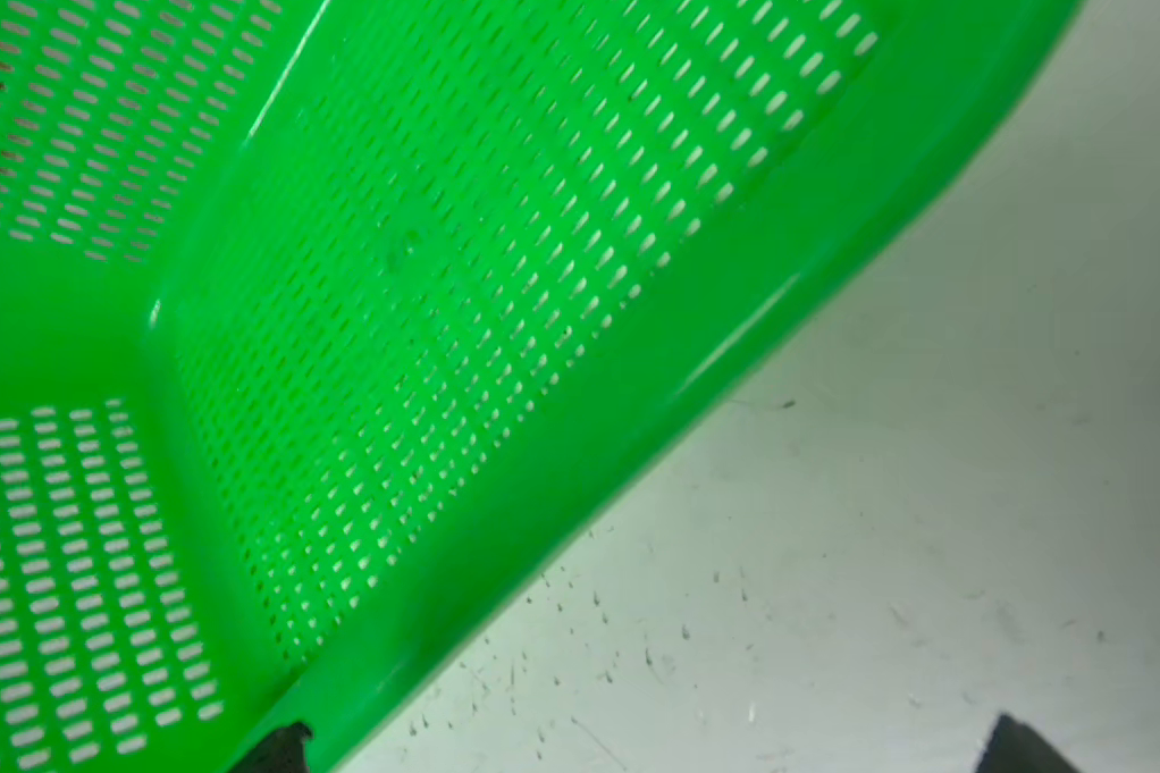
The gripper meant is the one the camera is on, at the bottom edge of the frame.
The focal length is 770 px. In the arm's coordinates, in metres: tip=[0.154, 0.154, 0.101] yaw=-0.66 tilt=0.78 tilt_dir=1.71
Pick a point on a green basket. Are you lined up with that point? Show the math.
Green basket: pixel (485, 10)
Where the gripper would land if it went straight down: (882, 585)
Offset right in the image ≈ -0.123 m
Offset up in the image ≈ 0.152 m
Image right, in the arm's axes = (cos(yaw), sin(yaw)) = (cos(-0.66), sin(-0.66)) = (0.790, -0.613)
Image up, in the arm's axes = (-sin(yaw), cos(yaw)) = (0.613, 0.790)
Move = offset right * image right + offset up * image up = -0.123 * (0.790, -0.613) + 0.152 * (0.613, 0.790) = (-0.004, 0.195) m
New position = tip + move = (0.154, 0.154) + (-0.004, 0.195) = (0.150, 0.349) m
Length of the move = sqrt((-0.004)^2 + 0.195^2) = 0.195 m
Lined up (within 0.02 m)? 0.195 >= 0.02, so no
